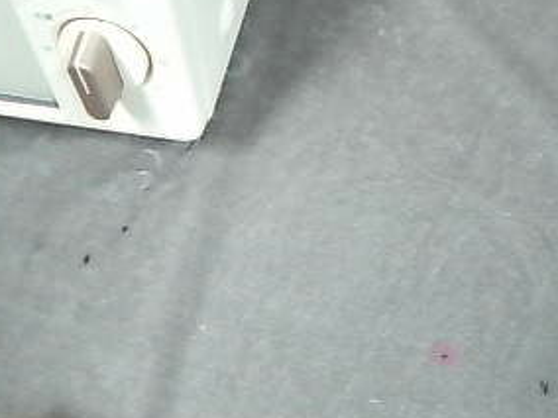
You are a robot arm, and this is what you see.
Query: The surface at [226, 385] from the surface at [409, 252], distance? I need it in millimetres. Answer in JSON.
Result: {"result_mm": 94}
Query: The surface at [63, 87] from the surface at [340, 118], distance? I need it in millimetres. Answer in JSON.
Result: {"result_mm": 126}
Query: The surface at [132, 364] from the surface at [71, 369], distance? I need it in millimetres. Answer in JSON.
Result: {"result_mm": 26}
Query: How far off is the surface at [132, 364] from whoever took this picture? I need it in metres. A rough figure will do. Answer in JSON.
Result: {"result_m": 0.36}
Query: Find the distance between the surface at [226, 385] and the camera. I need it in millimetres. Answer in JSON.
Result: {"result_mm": 349}
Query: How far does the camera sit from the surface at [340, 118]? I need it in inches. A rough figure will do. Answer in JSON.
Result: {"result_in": 16}
